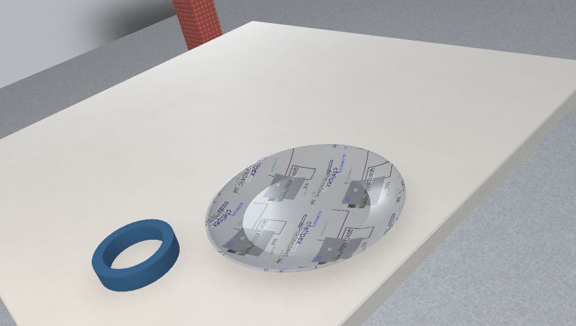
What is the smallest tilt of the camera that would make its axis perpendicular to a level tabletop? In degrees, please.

Approx. 58 deg

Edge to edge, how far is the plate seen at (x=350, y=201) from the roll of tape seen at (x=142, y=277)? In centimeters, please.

Approx. 4.0 cm

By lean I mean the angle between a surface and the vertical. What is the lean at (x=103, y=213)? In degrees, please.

Approx. 90 deg

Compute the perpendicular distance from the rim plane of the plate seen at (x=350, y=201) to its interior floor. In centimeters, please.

Approx. 1.9 cm

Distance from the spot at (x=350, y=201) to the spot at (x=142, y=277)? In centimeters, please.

Approx. 26.7 cm

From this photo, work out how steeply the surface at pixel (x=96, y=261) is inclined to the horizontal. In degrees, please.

Approx. 0 deg

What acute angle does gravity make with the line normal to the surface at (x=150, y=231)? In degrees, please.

Approx. 90 deg

